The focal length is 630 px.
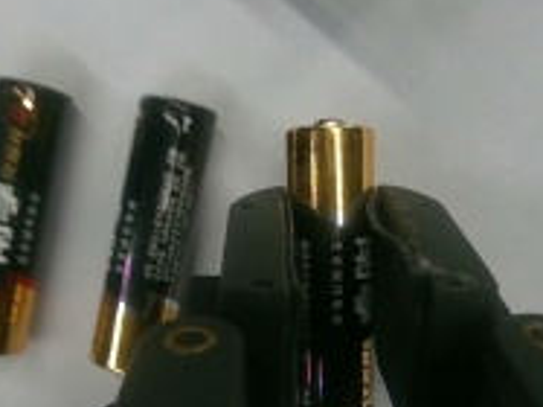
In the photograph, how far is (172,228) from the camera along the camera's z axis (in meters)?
0.111

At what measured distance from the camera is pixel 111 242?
113 mm

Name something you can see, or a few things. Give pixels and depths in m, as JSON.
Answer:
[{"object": "battery", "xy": [335, 289], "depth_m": 0.091}]

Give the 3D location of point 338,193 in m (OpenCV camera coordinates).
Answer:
(0.010, -0.001, 0.091)

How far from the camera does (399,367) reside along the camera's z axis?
3.21 inches

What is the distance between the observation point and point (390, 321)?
0.277ft

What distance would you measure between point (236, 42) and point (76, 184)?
0.041 meters

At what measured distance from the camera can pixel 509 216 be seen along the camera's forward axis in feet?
0.388

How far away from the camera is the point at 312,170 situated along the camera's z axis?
92 mm

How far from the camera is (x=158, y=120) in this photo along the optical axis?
109mm

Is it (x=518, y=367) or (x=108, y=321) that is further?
(x=108, y=321)

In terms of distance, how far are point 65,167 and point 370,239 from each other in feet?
0.208

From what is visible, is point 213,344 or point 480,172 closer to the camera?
point 213,344

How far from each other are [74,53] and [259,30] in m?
0.036

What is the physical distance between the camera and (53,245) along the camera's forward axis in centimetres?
12.2

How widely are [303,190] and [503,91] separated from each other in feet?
0.165

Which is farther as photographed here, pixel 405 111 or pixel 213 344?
pixel 405 111

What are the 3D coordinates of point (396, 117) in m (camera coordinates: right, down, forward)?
(0.024, -0.016, 0.120)
